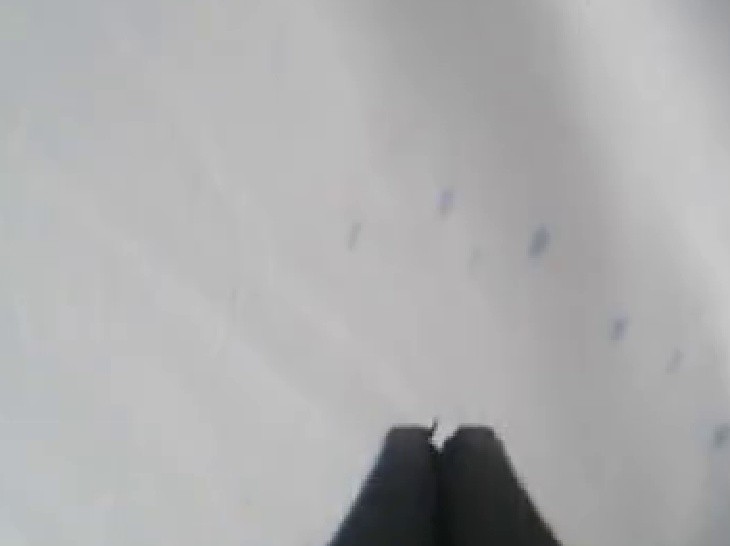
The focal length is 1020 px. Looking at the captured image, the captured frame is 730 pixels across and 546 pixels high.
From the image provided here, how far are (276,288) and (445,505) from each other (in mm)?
484

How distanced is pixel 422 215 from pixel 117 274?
0.169m

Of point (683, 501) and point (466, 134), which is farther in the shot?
point (683, 501)

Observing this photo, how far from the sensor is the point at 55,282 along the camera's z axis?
569 mm

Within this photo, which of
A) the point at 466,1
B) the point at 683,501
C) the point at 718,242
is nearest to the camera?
the point at 466,1

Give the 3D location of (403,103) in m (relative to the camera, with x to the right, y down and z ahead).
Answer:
(0.021, -0.090, 0.542)

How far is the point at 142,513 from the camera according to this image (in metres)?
0.630

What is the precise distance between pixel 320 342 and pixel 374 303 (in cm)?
3.9

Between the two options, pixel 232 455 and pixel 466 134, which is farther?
pixel 232 455

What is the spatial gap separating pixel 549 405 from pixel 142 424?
24.0 cm

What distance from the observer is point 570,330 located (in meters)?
0.605

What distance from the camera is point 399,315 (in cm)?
58.9

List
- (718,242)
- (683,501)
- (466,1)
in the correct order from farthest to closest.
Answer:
(683,501), (718,242), (466,1)

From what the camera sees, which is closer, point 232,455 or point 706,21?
point 706,21

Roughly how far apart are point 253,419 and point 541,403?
172 mm

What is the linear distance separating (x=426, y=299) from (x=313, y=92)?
13.6 cm

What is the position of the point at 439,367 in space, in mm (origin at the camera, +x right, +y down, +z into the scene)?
(44, 56, 604)

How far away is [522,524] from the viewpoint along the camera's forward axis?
93 mm

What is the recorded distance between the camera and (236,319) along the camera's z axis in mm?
584

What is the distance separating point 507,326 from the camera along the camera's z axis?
59.9 centimetres

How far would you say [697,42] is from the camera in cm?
54.0

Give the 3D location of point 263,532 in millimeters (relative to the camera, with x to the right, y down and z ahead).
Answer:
(-61, 158, 640)

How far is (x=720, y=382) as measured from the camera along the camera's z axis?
24.63 inches
